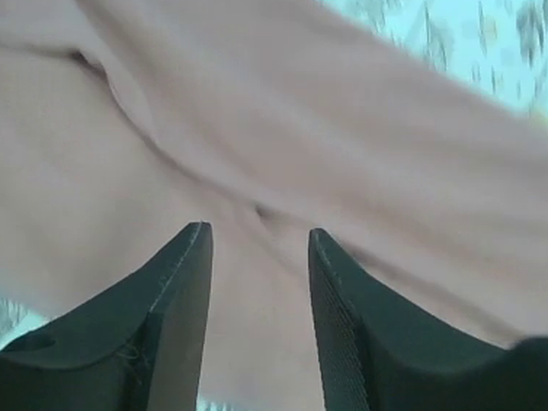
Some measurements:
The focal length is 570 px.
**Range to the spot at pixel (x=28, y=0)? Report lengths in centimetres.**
24.8 centimetres.

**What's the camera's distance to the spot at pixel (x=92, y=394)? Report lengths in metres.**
0.049 metres.

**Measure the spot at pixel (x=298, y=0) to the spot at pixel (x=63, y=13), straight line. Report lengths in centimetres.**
11.3 centimetres.

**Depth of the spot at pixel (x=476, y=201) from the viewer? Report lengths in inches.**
12.3 inches.

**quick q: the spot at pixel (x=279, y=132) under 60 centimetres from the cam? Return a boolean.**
True

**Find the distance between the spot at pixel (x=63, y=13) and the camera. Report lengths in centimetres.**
25.1 centimetres.

